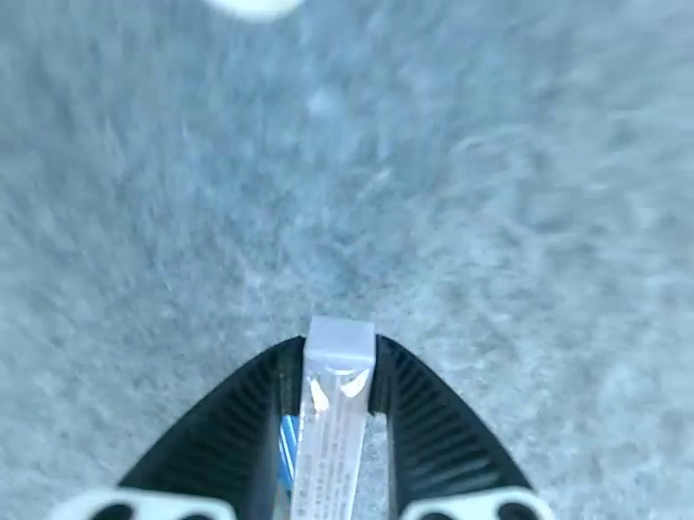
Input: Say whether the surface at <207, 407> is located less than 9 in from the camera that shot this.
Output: yes
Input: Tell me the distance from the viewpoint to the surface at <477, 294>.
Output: Maybe 16.2 cm.
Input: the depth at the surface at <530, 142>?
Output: Around 14.7 cm.
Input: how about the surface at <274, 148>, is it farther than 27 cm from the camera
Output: no
